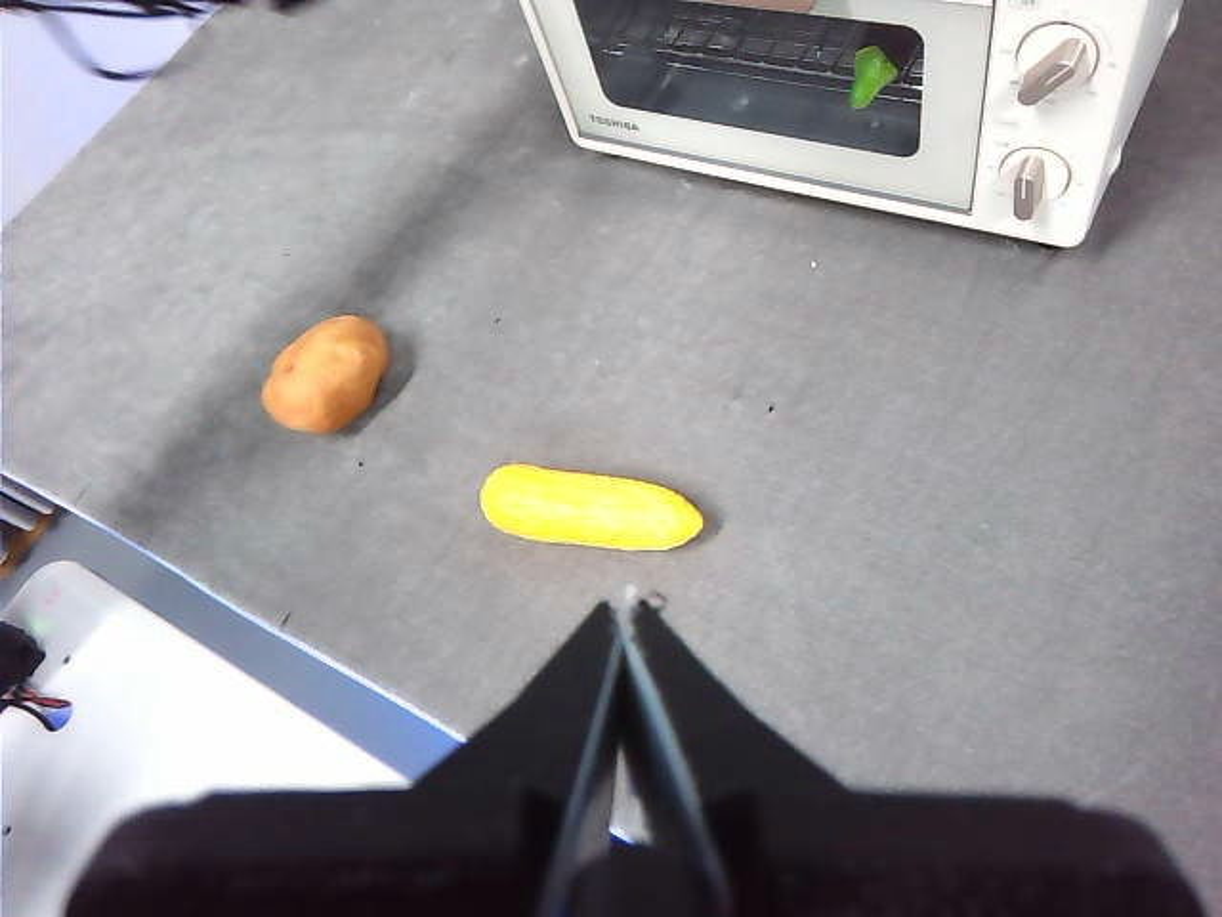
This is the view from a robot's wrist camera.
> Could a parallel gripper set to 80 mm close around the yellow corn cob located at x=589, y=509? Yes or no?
yes
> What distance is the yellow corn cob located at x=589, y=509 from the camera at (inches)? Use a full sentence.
From the lens, the yellow corn cob located at x=589, y=509 is about 19.2 in away.
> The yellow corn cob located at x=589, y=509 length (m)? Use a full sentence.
The estimate for the length of the yellow corn cob located at x=589, y=509 is 0.134 m.
